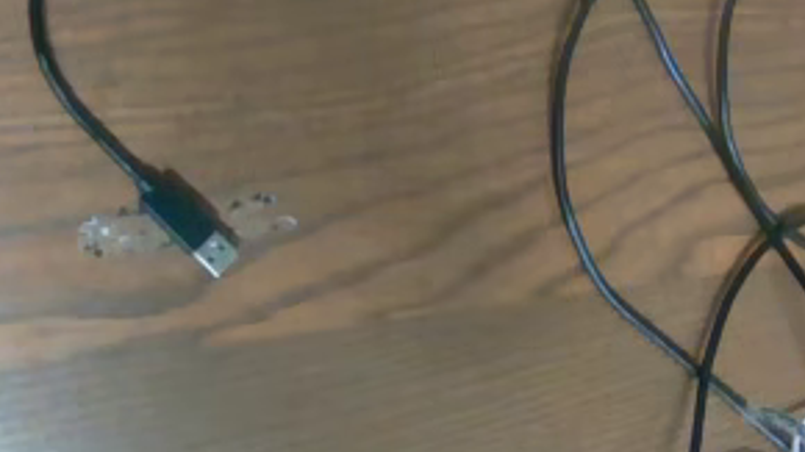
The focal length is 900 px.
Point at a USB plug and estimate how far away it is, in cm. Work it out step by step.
Pixel: (192, 223)
Edge pixels: (148, 178), (232, 263)
Size in the image = √((232 − 148)² + (263 − 178)²) = 120 px
Real size ≈ 4.4 cm
Depth = focal length × real size ÷ size in the image = 900 × 4.4 ÷ 120 = 33.0 cm
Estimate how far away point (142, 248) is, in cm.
33.3
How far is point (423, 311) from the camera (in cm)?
37.2
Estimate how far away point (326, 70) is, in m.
0.358
